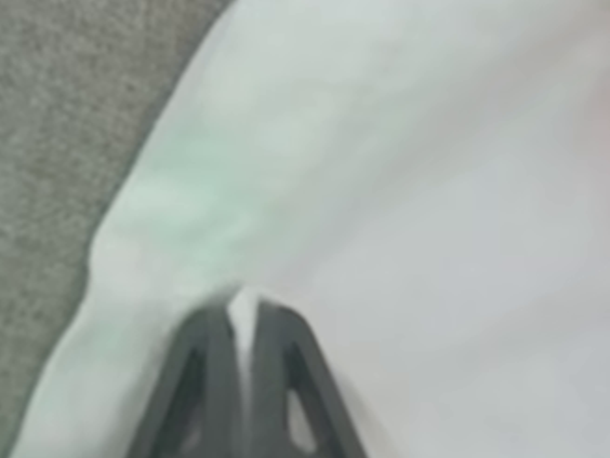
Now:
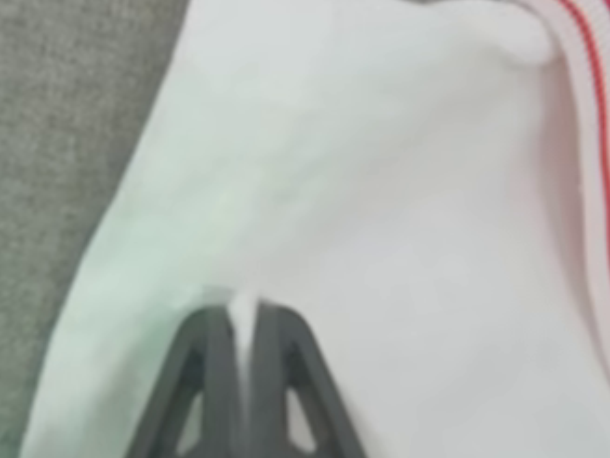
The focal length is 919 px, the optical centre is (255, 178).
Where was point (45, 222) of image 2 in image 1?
[109, 88]
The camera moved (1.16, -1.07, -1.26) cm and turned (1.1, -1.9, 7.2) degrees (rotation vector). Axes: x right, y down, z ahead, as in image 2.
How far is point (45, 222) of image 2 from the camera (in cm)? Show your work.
In image 1: (109, 88)
Lens distortion: small
Without the rotation = (109, 88) rotated by (-1.1, 1.9, -7.2) degrees = (131, 123)
Parallax in y = 123 - 222 = -99 px
Pixels from centre = 123 - 178 = -55 px
Depth = (focal length * move down - pixels from centre * move ahead) / parallax = (919 * (-1.07) - (-55) * (-1.26)) / (-99) = (-983.33 - 69.3) / (-99) = -1052.63 / (-99) = 10.6 cm
